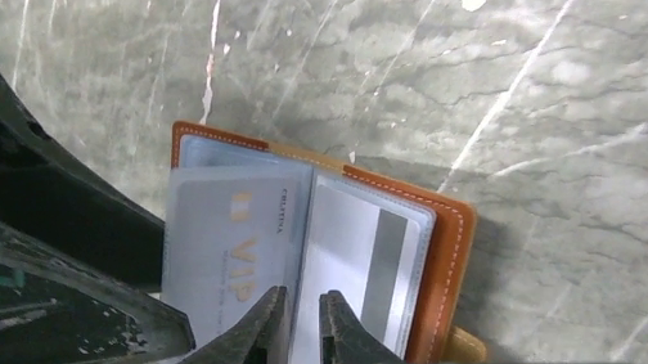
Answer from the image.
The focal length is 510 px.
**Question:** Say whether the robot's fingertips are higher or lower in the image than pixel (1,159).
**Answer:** Lower

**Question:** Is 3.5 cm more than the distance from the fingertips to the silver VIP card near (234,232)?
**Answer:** No

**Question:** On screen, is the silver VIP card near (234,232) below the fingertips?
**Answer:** No

